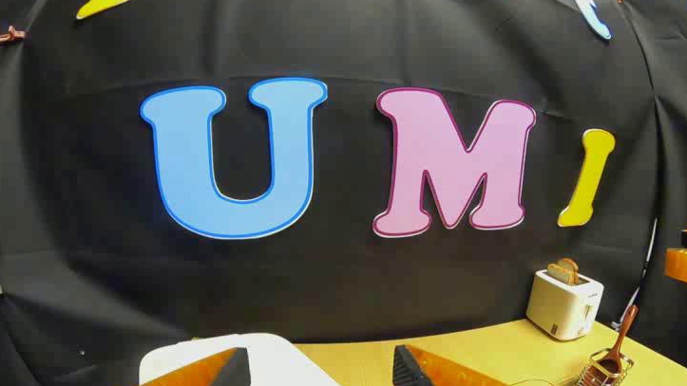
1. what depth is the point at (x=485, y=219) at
around 57.9 centimeters
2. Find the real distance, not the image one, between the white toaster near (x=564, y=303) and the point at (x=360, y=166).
around 60.2 centimeters
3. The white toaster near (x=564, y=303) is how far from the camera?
around 53.5 centimeters
